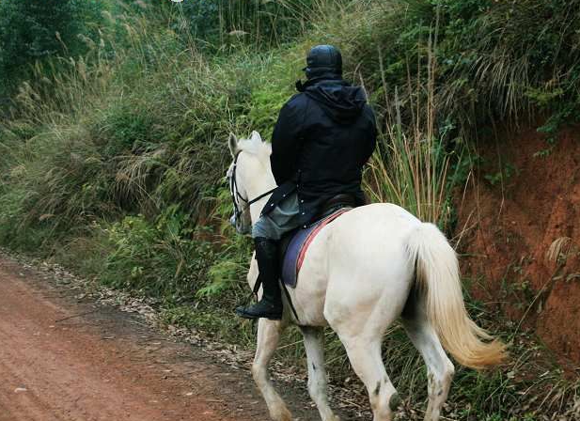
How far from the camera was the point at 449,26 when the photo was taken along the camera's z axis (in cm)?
697

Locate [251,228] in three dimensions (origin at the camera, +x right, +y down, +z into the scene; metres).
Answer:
(-0.31, 0.15, 5.74)

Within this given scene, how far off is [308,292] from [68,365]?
3133 millimetres

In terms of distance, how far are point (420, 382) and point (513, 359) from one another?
0.74m

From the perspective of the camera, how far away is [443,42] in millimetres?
7024

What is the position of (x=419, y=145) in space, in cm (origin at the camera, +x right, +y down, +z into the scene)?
(118, -59, 650)

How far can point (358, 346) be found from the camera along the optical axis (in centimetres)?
424

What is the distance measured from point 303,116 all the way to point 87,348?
3896mm

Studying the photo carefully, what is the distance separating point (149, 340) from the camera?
7.66m

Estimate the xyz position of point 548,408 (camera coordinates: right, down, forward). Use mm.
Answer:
(1844, 1411, 5034)

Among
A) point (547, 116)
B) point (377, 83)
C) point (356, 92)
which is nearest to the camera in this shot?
point (356, 92)

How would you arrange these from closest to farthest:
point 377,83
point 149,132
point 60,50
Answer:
1. point 377,83
2. point 149,132
3. point 60,50

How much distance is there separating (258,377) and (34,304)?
4877 millimetres

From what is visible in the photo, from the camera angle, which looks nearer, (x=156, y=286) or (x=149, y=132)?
(x=156, y=286)

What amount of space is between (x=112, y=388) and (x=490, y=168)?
3.95 metres

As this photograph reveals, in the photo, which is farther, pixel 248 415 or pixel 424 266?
pixel 248 415

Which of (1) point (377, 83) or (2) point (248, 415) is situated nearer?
(2) point (248, 415)

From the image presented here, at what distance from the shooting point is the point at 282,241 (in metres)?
4.97

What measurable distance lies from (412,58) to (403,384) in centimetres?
348

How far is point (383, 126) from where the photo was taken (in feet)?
24.9

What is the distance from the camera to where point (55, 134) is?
13343mm

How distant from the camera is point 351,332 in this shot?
4258 mm

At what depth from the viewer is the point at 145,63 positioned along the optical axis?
42.4ft
